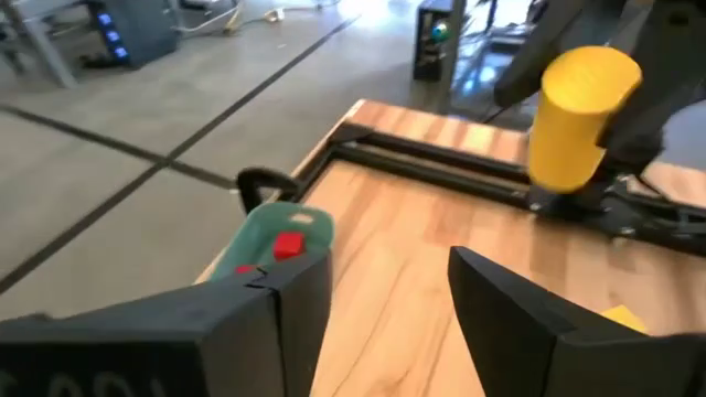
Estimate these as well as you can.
> After turning the image a quarter turn clockwise, would the red block located at 290,238 sit above or below the yellow block located at 591,77?
above
> Suppose the red block located at 290,238 got nudged directly away from the yellow block located at 591,77. Would it move to the left or right in the image?
left
> If the two objects were slid sideways until they lined up along the camera's line of sight, which would be blocked from view, the red block located at 290,238 or the yellow block located at 591,77?
the red block
> Is it true that the yellow block located at 591,77 is closer to the camera than the red block located at 290,238?
yes
